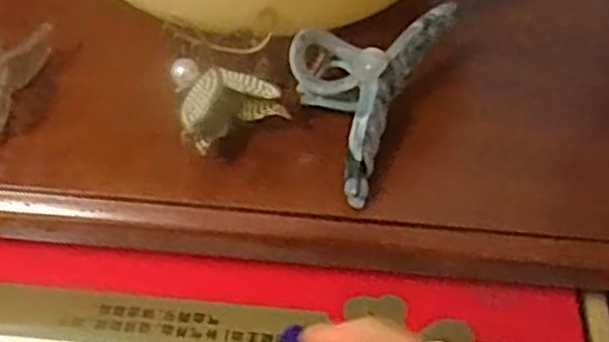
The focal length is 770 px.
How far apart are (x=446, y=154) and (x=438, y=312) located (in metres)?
0.09

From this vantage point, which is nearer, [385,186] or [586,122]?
[385,186]

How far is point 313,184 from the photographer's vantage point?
1.264 feet

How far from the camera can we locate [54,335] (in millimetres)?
401

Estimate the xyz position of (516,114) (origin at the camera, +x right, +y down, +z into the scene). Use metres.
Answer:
(0.118, -0.032, 0.422)

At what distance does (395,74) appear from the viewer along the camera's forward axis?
38.6cm

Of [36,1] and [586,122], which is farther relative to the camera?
[36,1]

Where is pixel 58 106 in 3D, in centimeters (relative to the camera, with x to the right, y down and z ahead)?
(-13.2, -3.5, 41.3)

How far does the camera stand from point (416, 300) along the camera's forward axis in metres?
0.42

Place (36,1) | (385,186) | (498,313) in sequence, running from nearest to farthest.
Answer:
(385,186)
(498,313)
(36,1)

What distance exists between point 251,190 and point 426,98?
0.11 m

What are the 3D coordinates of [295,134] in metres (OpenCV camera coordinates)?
(-0.005, -0.020, 0.408)

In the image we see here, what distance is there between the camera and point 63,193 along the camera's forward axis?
0.38 m

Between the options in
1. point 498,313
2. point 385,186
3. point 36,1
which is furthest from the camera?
point 36,1

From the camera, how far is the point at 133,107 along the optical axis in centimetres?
41.6

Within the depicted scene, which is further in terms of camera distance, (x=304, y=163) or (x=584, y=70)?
(x=584, y=70)

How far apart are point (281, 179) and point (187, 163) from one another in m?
0.05

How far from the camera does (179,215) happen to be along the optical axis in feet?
1.23

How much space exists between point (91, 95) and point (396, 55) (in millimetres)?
169

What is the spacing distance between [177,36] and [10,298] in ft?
0.54

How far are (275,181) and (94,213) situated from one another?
90 millimetres

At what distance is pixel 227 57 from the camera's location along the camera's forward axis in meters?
0.41

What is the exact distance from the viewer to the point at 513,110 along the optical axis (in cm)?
42.4
